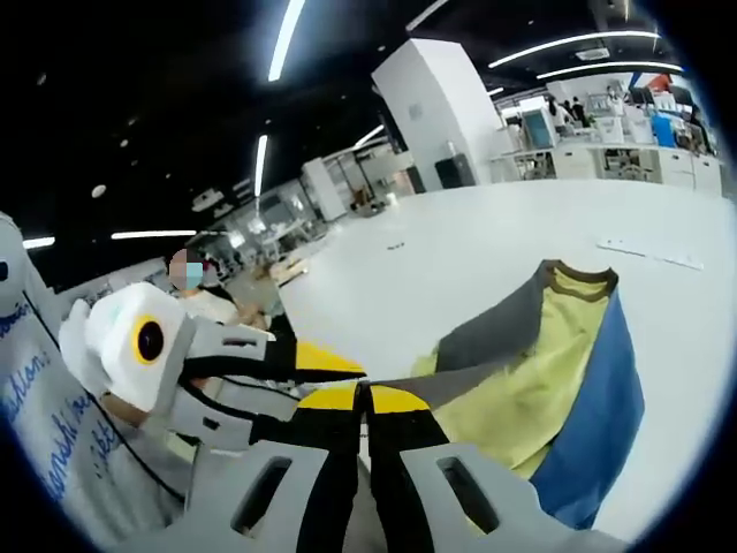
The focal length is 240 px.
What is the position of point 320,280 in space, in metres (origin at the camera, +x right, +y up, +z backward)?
(-0.158, -0.009, -0.906)

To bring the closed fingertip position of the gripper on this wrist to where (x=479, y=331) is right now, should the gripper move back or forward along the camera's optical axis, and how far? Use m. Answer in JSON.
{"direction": "forward", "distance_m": 0.158}

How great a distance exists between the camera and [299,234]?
230.13 inches

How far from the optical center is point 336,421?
0.239 ft

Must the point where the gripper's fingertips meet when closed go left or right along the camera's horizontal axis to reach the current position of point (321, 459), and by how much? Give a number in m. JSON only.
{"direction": "left", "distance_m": 0.022}

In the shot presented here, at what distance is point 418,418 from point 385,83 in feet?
12.476

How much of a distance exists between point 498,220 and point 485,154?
8.163 feet

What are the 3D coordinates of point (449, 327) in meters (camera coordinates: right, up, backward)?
(0.145, -0.083, -0.385)

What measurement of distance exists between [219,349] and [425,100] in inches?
129.39

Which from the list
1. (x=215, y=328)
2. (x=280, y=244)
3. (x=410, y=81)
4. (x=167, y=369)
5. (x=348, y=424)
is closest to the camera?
(x=348, y=424)

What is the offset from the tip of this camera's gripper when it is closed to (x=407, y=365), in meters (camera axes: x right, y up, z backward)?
(0.056, -0.079, -0.226)

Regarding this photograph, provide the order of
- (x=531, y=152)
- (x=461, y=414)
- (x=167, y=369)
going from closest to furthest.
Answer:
(x=167, y=369) → (x=461, y=414) → (x=531, y=152)

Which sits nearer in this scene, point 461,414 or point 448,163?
point 461,414

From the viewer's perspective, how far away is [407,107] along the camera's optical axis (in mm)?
2666

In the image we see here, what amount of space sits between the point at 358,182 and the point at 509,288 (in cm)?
828.8

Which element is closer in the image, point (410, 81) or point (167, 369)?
point (167, 369)

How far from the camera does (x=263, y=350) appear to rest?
0.147 metres

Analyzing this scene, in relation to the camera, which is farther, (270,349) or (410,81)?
(410,81)

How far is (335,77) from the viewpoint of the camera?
2.677 metres

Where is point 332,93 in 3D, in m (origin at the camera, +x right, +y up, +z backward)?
(-0.502, 2.997, -3.128)

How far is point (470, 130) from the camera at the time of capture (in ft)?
7.661

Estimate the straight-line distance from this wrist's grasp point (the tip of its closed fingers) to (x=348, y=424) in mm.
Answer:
59

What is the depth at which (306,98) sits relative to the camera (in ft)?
9.800

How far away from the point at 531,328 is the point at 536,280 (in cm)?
12.1

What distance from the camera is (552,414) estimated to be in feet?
0.548

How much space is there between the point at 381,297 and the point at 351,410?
1.653 feet

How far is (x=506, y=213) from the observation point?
68.8 cm
